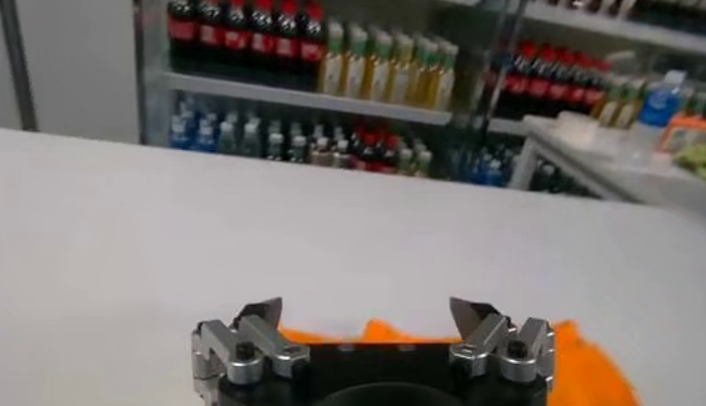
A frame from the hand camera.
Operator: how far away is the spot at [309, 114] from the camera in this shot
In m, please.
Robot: 1.463 metres or so.
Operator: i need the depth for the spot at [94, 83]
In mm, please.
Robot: The camera is 1628 millimetres from the spot at [94, 83].
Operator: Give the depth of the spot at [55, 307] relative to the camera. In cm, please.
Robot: 28.6 centimetres or so.
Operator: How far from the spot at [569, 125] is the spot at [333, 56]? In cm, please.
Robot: The distance is about 67.5 centimetres.
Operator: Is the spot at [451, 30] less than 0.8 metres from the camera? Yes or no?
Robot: no
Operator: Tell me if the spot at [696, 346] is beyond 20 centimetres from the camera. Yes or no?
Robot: yes
